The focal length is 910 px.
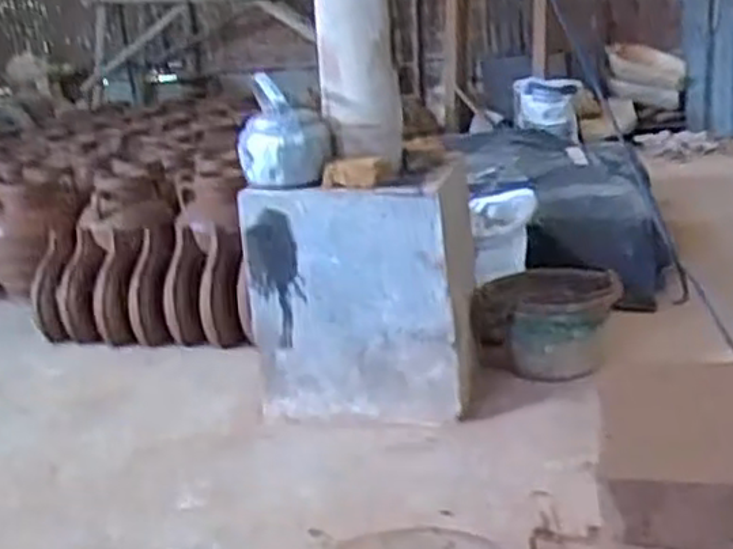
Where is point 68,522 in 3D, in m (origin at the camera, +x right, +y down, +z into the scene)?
(-0.441, 0.367, 1.344)

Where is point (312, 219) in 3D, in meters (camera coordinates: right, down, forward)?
(-0.089, -0.090, 1.496)

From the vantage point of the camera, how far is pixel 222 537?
125.9cm

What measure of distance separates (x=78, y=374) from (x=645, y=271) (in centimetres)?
123.2

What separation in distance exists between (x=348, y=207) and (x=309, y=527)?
1.687 feet

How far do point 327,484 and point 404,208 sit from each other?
45.0 centimetres

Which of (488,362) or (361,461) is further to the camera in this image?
(488,362)

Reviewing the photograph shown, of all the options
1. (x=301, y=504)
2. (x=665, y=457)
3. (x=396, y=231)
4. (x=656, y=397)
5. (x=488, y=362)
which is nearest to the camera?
(x=665, y=457)

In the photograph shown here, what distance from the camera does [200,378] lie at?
6.018 feet

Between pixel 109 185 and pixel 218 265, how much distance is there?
1.518 ft

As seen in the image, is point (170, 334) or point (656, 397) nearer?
point (656, 397)

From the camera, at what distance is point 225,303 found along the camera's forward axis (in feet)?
6.64

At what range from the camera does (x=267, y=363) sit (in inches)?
64.63

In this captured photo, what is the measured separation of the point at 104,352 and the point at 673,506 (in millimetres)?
1447

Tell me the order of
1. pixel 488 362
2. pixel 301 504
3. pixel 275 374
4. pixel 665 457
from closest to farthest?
pixel 665 457, pixel 301 504, pixel 275 374, pixel 488 362

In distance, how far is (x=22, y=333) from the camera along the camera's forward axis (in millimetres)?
2125

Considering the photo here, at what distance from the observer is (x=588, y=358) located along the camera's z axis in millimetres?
1650

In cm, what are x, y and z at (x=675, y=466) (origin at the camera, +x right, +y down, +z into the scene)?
(27.9, 17.4, 83.3)

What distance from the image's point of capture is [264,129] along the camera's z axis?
1505mm

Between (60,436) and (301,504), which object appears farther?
(60,436)

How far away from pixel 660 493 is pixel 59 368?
1452mm

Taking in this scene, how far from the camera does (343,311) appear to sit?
5.000 ft

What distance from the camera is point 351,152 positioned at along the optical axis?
5.149 ft
